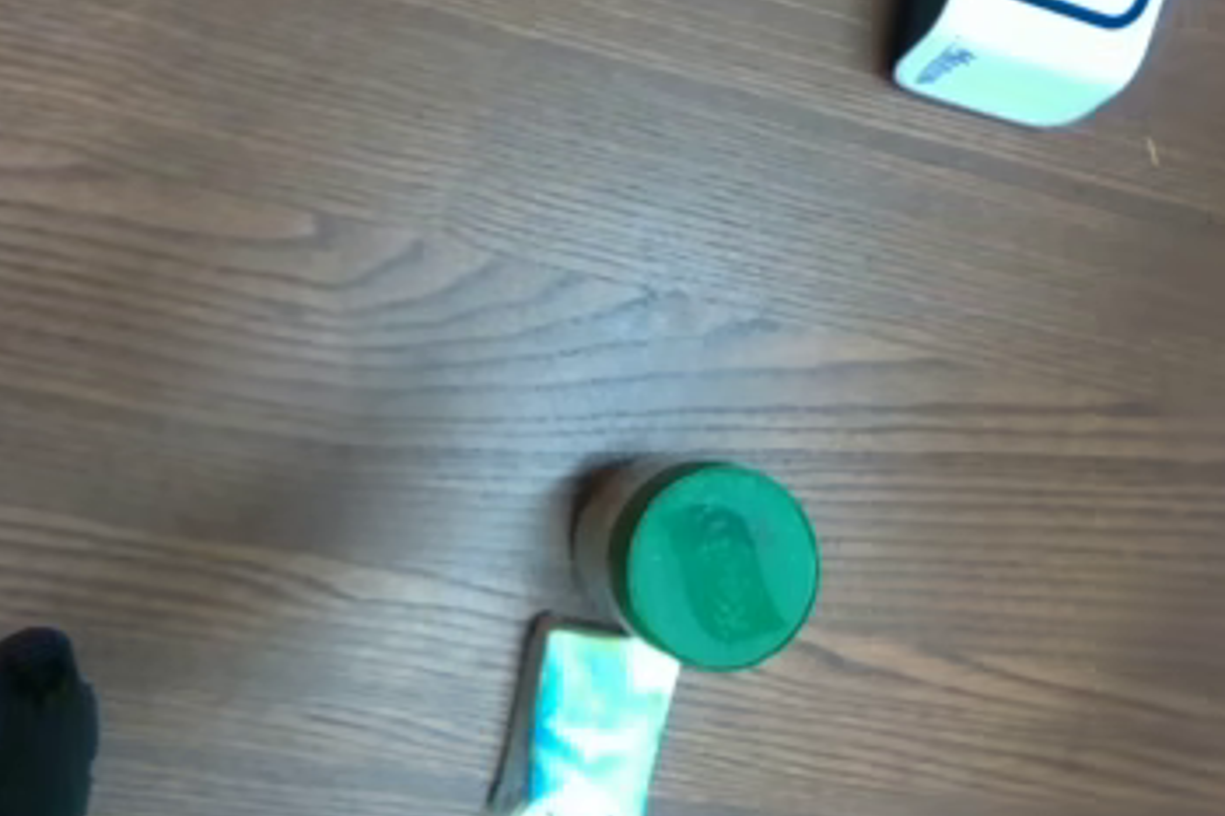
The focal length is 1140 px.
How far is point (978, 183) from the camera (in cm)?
50.5
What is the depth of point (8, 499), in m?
0.39
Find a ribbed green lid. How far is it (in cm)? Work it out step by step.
Pixel: (712, 555)
Endpoints: (610, 565), (817, 565)
Apparent size = 817 - 610 = 207 px
Physical size ~ 6.8 cm
Distance from the camera = focal length * physical size / apparent size = 1140 * 6.8 / 207 = 37.4 cm
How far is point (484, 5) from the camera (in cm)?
45.5
